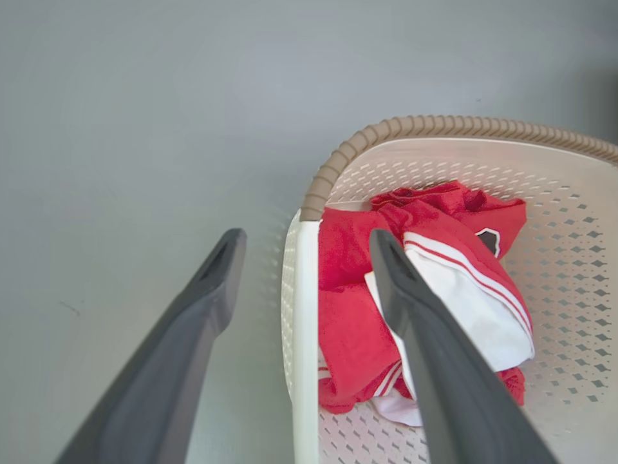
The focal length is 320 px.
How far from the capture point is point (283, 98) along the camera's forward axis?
28.8 centimetres

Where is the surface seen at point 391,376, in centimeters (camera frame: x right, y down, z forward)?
(6.3, 11.0, 24.4)

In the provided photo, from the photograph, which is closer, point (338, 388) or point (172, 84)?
point (338, 388)

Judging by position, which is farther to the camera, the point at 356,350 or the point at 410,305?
the point at 356,350

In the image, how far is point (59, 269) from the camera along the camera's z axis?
0.23 m

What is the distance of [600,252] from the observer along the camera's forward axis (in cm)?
24.0

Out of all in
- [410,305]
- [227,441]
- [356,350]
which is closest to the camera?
[410,305]

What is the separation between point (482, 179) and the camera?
249mm

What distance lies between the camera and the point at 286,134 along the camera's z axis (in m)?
0.29

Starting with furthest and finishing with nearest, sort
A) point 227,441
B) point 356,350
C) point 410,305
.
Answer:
point 227,441 → point 356,350 → point 410,305

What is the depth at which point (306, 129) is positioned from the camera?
0.29 metres

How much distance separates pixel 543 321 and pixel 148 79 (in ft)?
1.29

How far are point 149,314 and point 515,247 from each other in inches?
12.75

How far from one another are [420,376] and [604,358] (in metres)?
0.26

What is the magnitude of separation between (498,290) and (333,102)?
0.22 metres

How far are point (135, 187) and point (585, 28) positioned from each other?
1.881 feet

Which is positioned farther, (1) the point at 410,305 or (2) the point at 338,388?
(2) the point at 338,388

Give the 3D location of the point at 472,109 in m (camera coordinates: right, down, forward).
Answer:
(0.187, -0.140, 0.361)

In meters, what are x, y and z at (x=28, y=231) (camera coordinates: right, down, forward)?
(-0.210, 0.000, 0.219)

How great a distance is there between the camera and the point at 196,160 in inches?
10.28

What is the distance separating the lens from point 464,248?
0.23 metres

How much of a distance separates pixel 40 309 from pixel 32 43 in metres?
0.21

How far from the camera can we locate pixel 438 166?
0.735 feet
